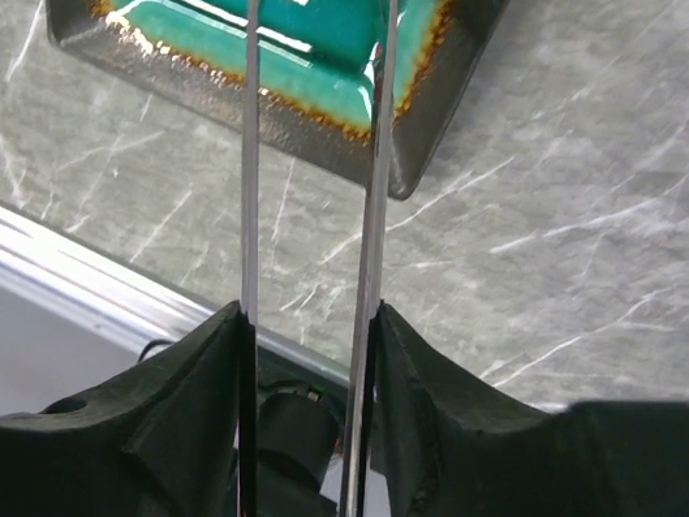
Prompt: The surface at [301, 371] is how far from the camera? Tell me briefly.
Response: Looks like 15.1 inches.

Prompt: What's the camera depth reading for the surface at [146, 97]? Tell me briefly.
Response: 11.4 inches.

Prompt: In this picture, how far from the camera is the surface at [336, 348]? Tell me briefly.
Response: I'd say 14.5 inches.

Prompt: depth of the surface at [298, 97] relative to the surface at [627, 436], how much more
Tell me briefly.
Response: The gap is 8.5 inches.

Prompt: Where along the depth axis is the surface at [511, 335], counting from the camera? Tell me briefly.
Response: The surface at [511, 335] sits about 12.6 inches away.

Prompt: Quick one: depth of the surface at [304, 238]? Tell me briefly.
Response: Estimated at 12.5 inches.

